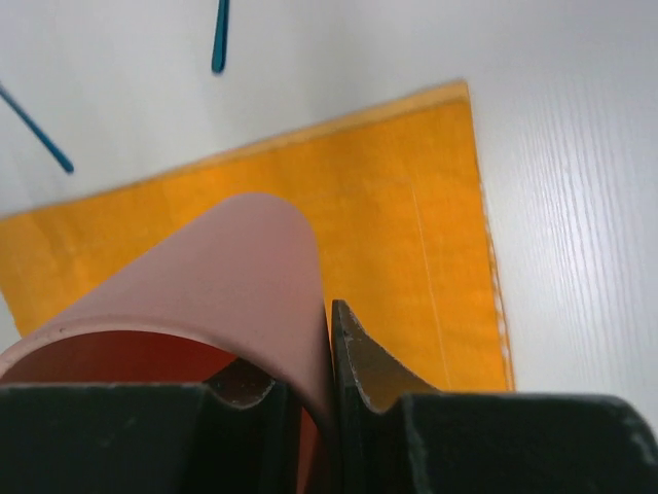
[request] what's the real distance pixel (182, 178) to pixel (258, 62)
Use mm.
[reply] 124 millimetres.
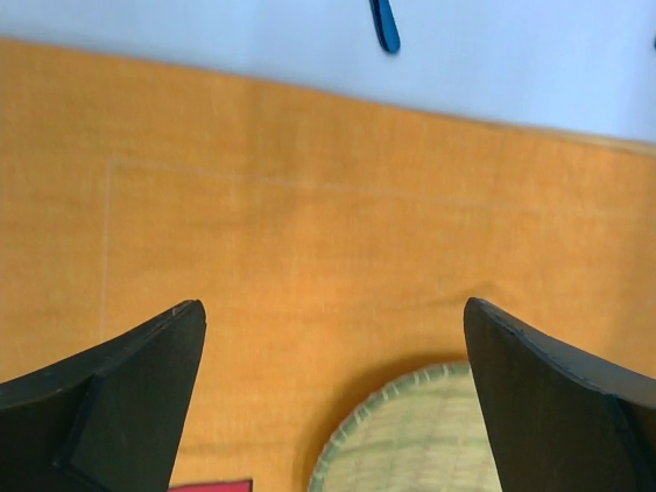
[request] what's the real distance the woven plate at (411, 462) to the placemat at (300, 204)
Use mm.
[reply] 206 millimetres.
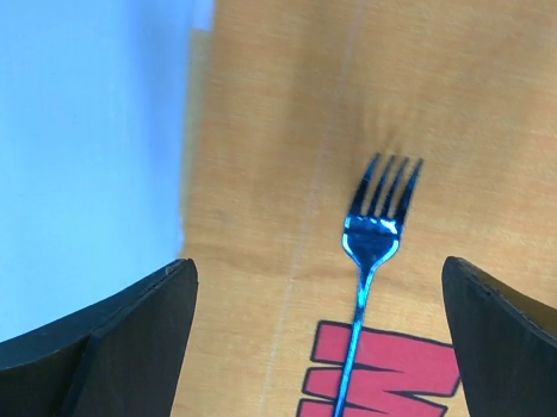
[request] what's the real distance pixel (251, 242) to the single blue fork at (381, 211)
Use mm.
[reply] 55 millimetres.
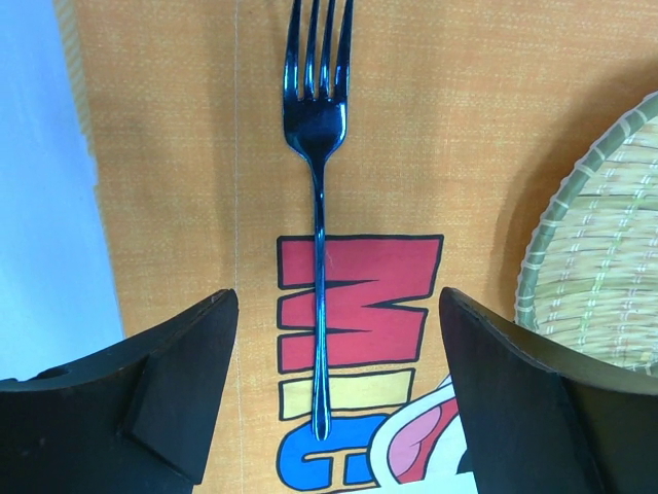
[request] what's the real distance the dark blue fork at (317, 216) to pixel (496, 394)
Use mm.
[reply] 96 millimetres.
